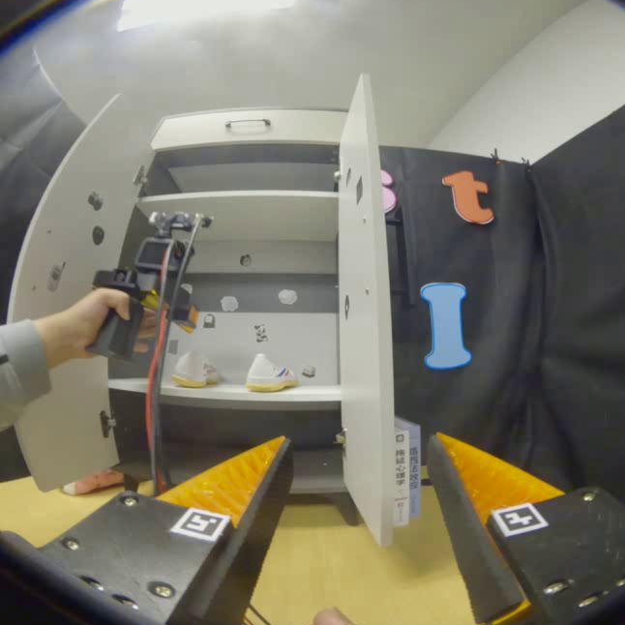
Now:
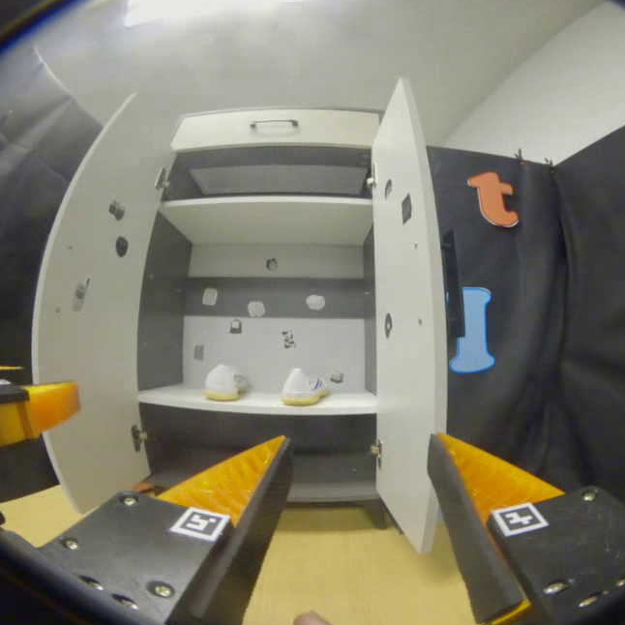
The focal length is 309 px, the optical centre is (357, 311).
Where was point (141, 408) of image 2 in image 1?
[111, 394]
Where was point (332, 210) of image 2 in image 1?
[301, 203]
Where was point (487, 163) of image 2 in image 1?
[462, 163]
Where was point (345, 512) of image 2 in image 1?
[317, 507]
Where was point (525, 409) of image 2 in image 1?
[506, 406]
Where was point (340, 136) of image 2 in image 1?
[309, 134]
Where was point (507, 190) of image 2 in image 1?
[482, 188]
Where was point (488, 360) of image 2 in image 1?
[464, 356]
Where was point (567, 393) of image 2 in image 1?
[549, 389]
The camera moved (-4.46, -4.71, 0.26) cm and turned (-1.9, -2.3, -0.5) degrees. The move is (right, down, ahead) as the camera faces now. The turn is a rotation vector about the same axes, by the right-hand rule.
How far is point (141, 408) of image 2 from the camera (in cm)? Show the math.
In image 1: (111, 394)
Lens distortion: too large to triangulate
Estimated depth ≈ 47.2 cm
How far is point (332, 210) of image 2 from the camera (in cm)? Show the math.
In image 1: (301, 203)
Lens distortion: too large to triangulate
Estimated depth ≈ 63.7 cm
